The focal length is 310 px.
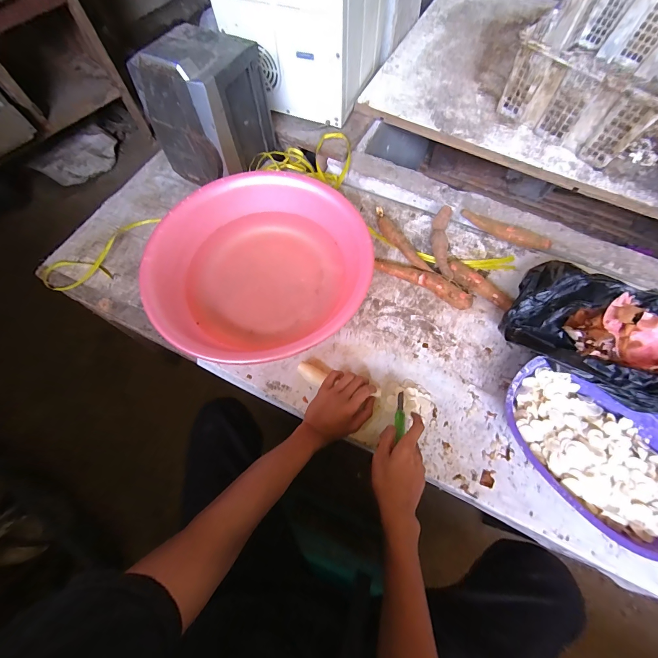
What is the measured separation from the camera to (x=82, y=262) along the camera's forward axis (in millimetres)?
717

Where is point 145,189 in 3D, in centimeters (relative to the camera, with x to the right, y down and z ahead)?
(-48.6, -36.8, 82.0)

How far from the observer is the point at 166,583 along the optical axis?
0.792ft

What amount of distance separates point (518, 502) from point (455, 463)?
109mm

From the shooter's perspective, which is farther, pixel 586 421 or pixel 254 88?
pixel 254 88

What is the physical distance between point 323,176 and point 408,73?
1.370 feet

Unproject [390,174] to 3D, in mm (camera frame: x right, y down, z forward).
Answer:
(157, -392, 788)

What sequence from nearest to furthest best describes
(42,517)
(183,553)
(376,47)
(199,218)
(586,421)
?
(183,553) → (586,421) → (199,218) → (376,47) → (42,517)

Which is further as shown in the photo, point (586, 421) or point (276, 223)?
point (276, 223)

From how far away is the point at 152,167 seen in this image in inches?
33.65

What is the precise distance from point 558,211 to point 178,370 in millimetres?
1857

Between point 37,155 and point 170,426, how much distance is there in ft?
5.063

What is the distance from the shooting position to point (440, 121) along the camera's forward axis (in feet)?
2.624

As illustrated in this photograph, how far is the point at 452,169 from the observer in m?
1.511

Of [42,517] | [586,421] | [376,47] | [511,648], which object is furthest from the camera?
[42,517]

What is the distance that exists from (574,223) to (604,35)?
0.764m

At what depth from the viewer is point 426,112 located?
0.816m

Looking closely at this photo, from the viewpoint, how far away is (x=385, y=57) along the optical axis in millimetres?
903

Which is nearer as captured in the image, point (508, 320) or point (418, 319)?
point (508, 320)

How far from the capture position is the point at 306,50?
702mm

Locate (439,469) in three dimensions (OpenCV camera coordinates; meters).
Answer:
(0.188, 0.239, 0.527)

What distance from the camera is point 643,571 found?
1.512ft

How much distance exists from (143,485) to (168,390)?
13.18 inches
